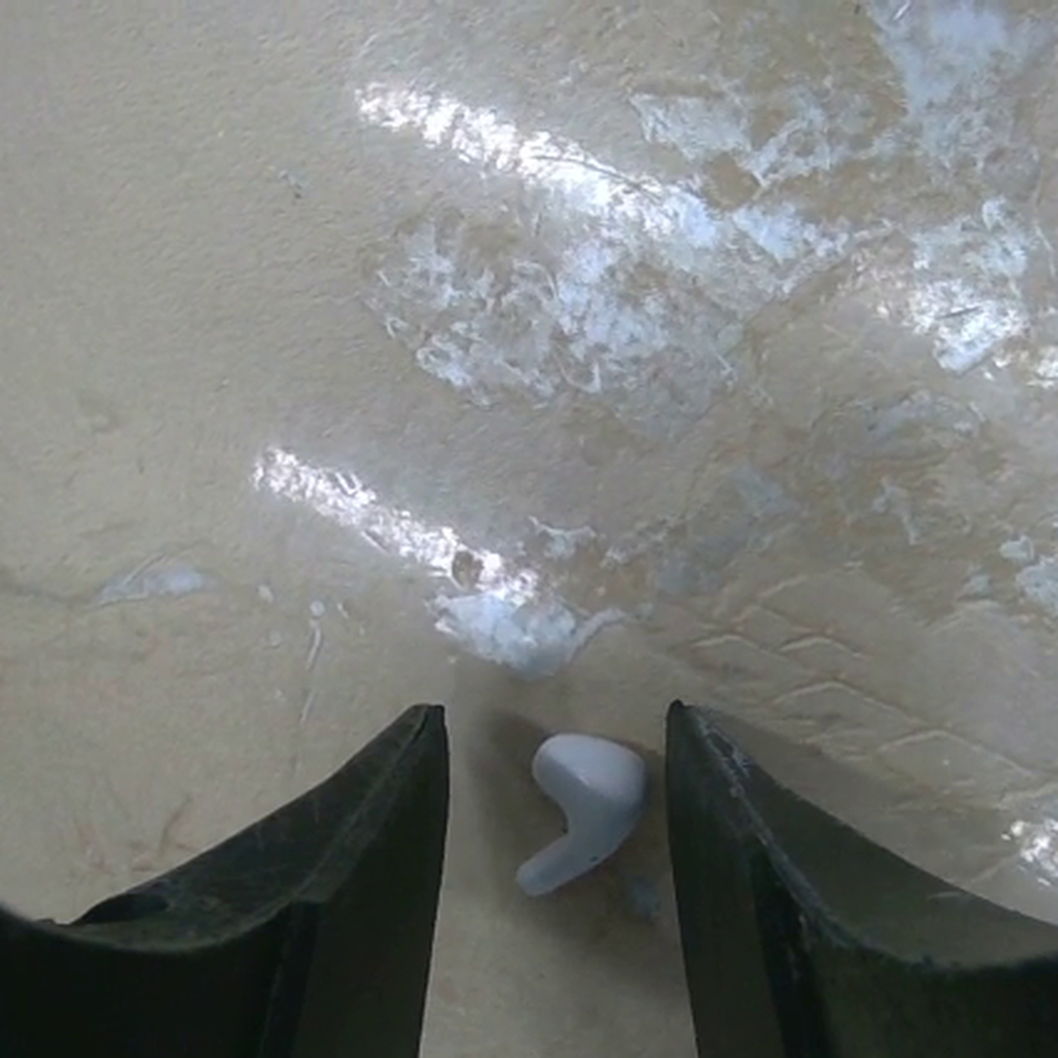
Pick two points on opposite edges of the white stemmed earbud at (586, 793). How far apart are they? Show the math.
Real span ≈ 2.4 cm
Edge pixels: (575, 878), (594, 738)
Span in the image = sqrt((594 - 575)^2 + (878 - 738)^2) = 141 px
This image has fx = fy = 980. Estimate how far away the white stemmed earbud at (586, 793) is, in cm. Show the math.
Distance = focal length * real span / span in the image = 980 * 2.4 / 141 = 16.7 cm
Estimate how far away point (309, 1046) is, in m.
0.067
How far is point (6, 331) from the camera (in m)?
0.175
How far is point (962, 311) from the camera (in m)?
0.131
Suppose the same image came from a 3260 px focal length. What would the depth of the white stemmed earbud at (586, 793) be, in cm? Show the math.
Distance = focal length * real span / span in the image = 3260 * 2.4 / 141 = 55.5 cm
